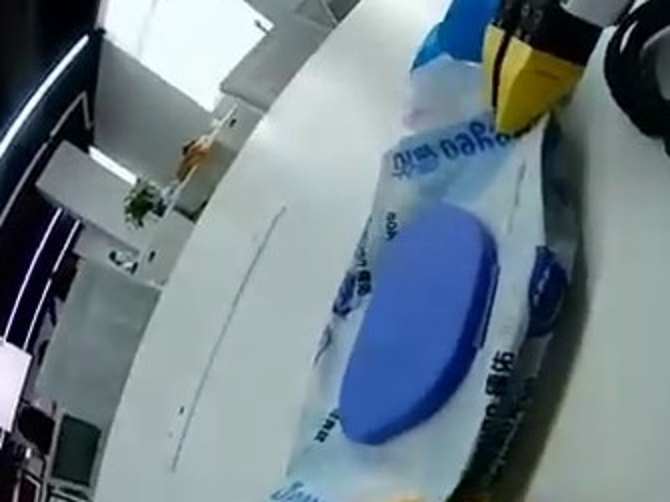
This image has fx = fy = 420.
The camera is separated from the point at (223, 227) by 0.663 m.
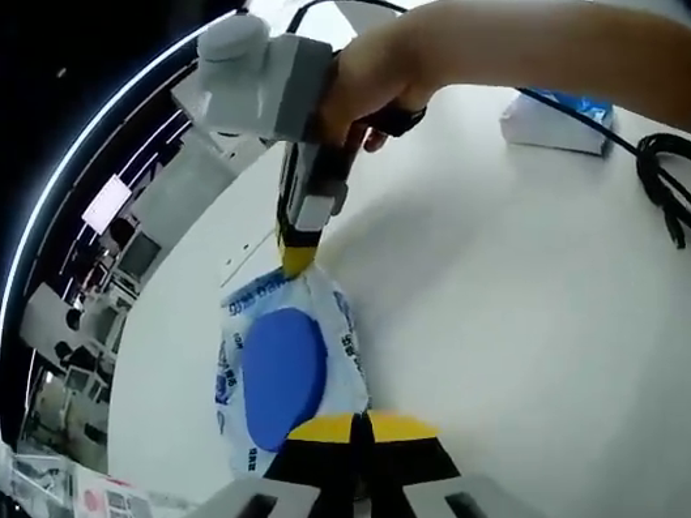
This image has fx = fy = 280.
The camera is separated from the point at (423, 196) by 0.229 m.
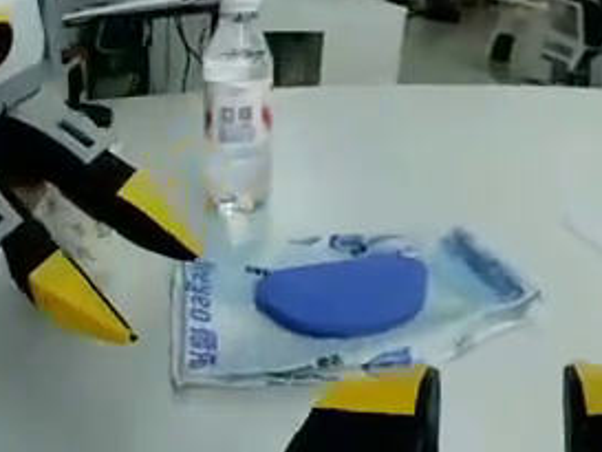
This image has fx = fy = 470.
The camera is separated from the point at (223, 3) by 0.318 m.
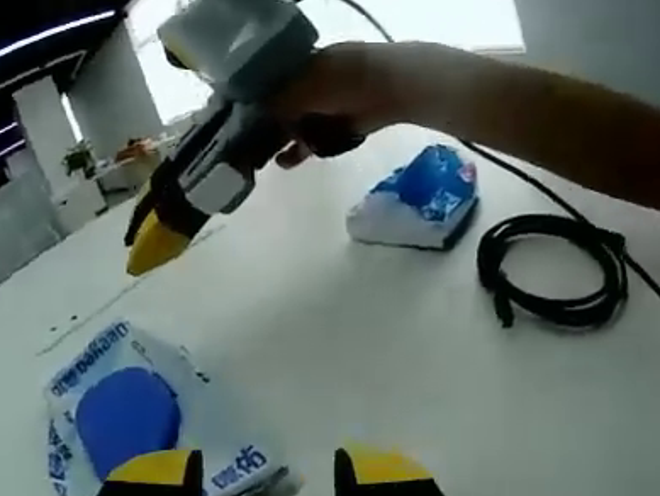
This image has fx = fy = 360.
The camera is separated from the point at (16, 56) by 2.888 m.
